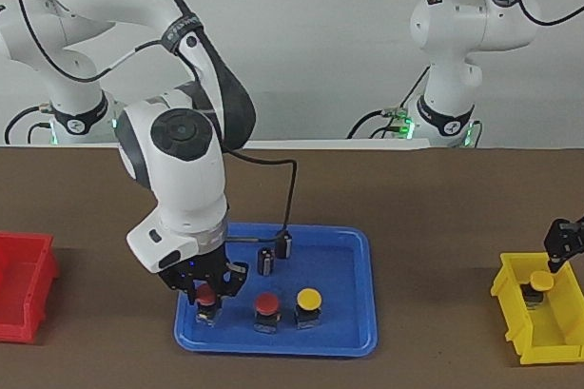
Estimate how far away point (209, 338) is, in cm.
97.2
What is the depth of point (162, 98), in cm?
72.3
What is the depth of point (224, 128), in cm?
73.9
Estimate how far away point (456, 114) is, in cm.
128.5
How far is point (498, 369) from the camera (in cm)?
95.2
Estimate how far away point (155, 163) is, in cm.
65.1
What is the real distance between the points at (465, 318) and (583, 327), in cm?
18.0
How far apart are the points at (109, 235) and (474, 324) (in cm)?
67.8
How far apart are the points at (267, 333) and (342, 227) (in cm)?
25.2
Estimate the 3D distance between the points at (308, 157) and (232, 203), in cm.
20.8
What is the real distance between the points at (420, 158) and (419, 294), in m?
0.346
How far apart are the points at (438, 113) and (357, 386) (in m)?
0.679
